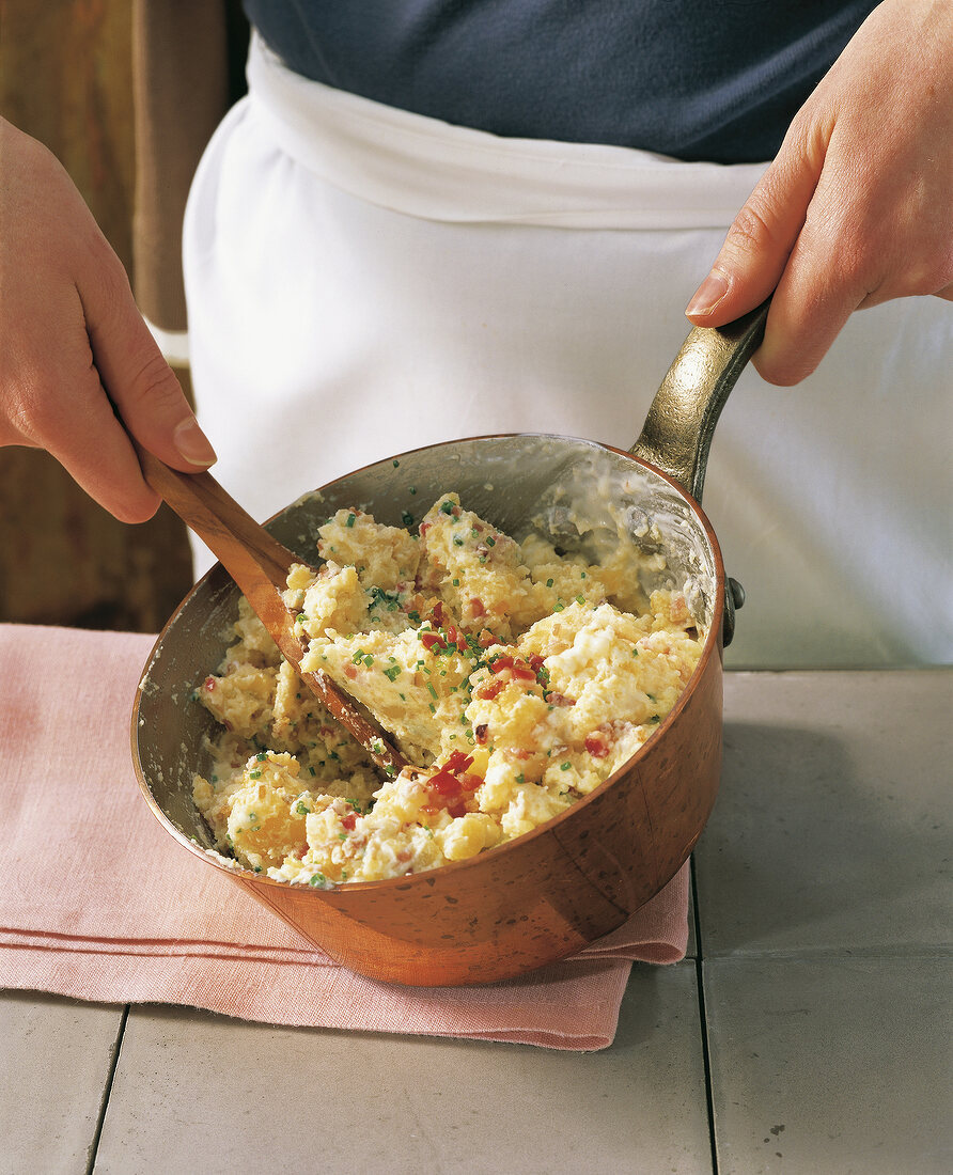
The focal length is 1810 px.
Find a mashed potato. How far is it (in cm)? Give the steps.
Pixel: (444, 694)
Opposite edges: (194, 794), (684, 599)
Apparent size = √((684 - 194)² + (794 - 599)²) = 527 px
Physical size ≈ 17.2 cm
Depth = focal length × physical size / apparent size = 1810 × 17.2 / 527 = 59.1 cm
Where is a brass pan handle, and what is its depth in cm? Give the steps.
Pixel: (697, 397)
Opposite edges: (661, 470), (769, 298)
Apparent size = √((769 - 661)² + (470 - 298)²) = 203 px
Physical size ≈ 6.9 cm
Depth = focal length × physical size / apparent size = 1810 × 6.9 / 203 = 61.5 cm
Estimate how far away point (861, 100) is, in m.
0.59
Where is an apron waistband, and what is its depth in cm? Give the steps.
Pixel: (484, 165)
Opposite edges: (251, 108), (734, 214)
Apparent size = √((734 - 251)² + (214 - 108)²) = 494 px
Physical size ≈ 20.0 cm
Depth = focal length × physical size / apparent size = 1810 × 20.0 / 494 = 73.3 cm
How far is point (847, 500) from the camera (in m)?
0.77
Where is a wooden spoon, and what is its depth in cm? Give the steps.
Pixel: (261, 586)
Opposite edges: (139, 445), (397, 772)
Apparent size = √((397 - 139)² + (772 - 445)²) = 417 px
Physical size ≈ 14.2 cm
Depth = focal length × physical size / apparent size = 1810 × 14.2 / 417 = 61.6 cm
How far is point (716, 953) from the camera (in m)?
0.59
